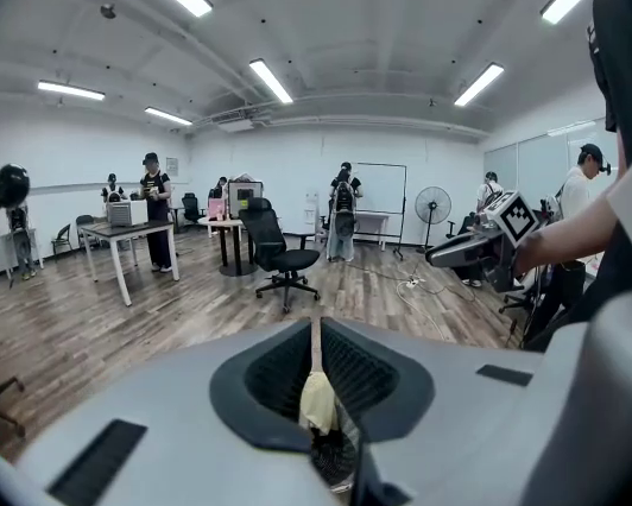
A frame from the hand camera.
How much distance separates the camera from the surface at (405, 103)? approx. 9.8 feet
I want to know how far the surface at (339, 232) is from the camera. approx. 9.1 feet
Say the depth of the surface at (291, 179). approx. 13.3 feet
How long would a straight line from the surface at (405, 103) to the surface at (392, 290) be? approx. 13.3 feet
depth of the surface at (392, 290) approx. 6.8 feet
